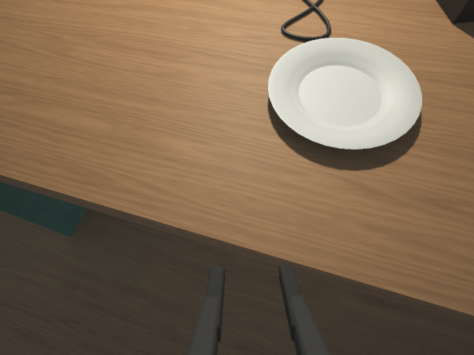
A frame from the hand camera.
How much further along its pointing direction must the tool tip go to reach the level of the point at (296, 165)? ~0.108 m.
Up or down relative to the camera picture to get the arm pointing at the plate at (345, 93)? Up.
In this picture, the plate is left of the gripper or right? Right.
lateral offset of the point at (40, 62) from the gripper fingers? 0.256 m left.
